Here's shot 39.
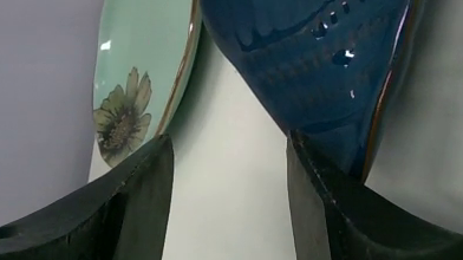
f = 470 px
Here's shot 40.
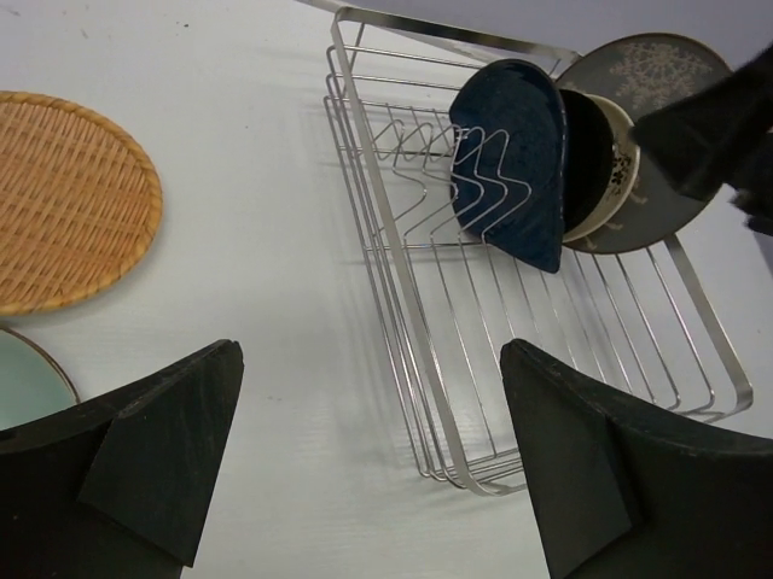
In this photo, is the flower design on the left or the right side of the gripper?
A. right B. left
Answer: A
